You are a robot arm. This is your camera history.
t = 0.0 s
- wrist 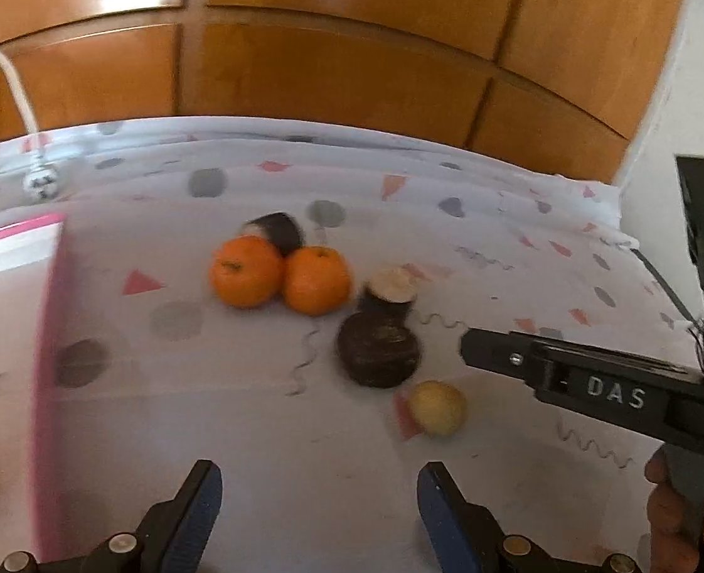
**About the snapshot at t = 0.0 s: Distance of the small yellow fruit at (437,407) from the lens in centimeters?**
16.7 cm

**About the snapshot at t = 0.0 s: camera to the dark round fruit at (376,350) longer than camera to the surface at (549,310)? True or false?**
False

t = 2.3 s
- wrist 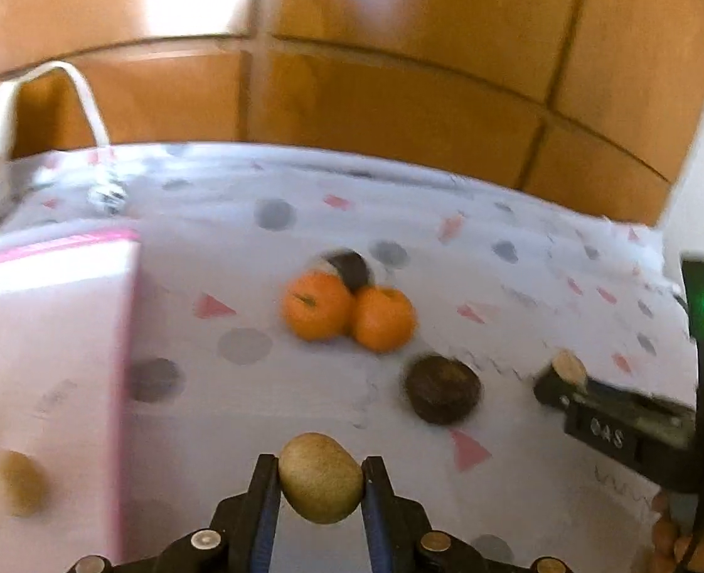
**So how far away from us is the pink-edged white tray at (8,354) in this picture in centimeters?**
15.5 cm

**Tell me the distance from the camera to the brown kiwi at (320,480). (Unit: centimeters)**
9.3 cm

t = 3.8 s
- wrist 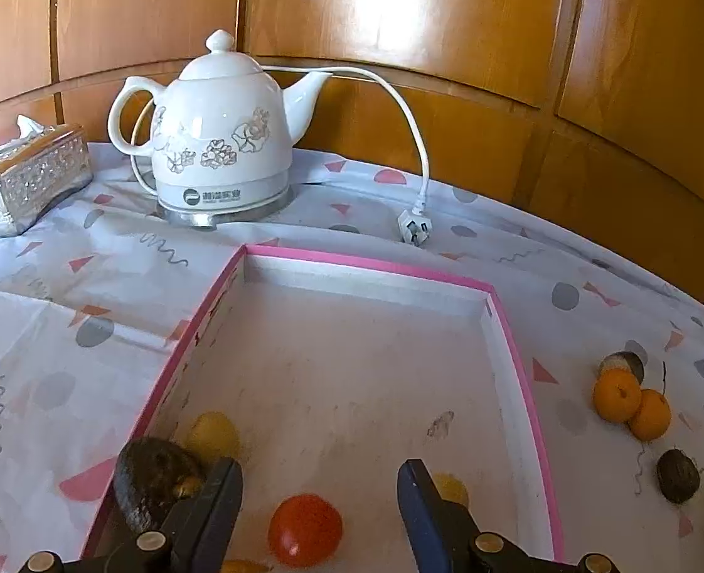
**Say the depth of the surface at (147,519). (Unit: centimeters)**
10.2 cm

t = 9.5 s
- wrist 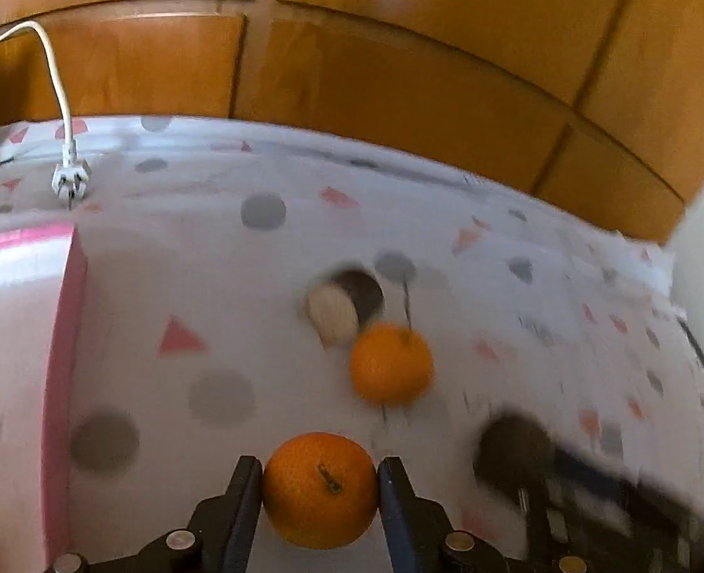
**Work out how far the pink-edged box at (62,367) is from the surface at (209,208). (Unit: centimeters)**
15.4 cm

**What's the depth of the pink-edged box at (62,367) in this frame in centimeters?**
12.1 cm

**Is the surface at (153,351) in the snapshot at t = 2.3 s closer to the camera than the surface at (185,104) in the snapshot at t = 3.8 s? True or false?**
True

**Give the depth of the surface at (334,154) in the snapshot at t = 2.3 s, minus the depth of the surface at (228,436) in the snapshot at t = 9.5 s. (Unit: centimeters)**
30.2 cm

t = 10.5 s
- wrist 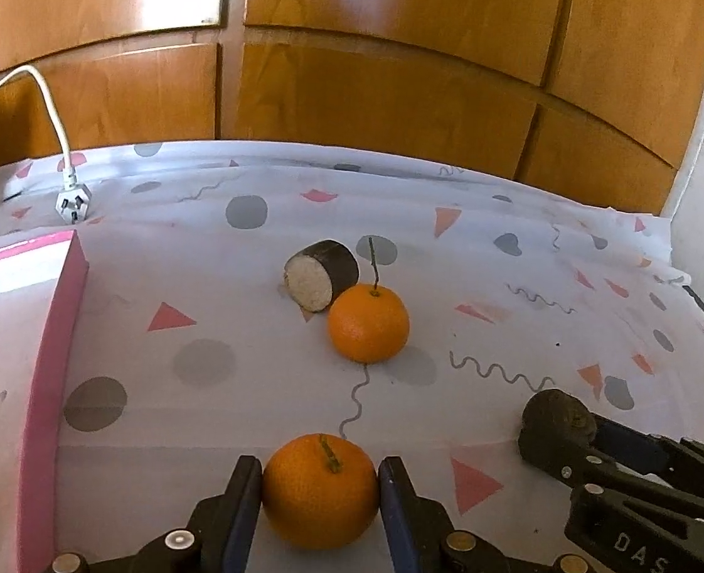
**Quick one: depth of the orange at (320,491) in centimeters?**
9.5 cm

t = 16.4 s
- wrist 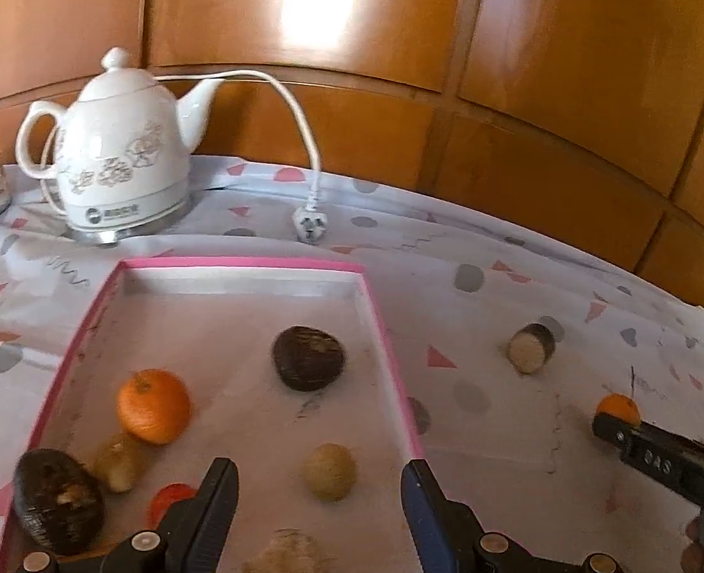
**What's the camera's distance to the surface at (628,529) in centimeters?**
17.5 cm

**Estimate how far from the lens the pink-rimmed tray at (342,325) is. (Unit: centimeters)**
27.2 cm

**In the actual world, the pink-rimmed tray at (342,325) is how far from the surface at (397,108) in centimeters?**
30.3 cm

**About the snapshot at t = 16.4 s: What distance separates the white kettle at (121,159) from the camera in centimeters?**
29.5 cm

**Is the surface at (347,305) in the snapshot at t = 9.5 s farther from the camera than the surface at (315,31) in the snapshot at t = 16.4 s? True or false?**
False

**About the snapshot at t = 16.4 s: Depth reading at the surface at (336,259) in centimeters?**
31.9 cm

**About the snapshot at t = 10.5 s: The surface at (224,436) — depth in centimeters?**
13.6 cm

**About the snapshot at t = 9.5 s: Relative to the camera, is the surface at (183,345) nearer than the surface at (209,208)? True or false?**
True

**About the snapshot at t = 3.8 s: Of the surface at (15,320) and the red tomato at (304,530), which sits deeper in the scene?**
The surface at (15,320)

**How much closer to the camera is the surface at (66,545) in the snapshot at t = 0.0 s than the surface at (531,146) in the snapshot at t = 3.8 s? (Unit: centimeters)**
33.7 cm

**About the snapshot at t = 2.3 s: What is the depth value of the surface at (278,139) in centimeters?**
43.6 cm

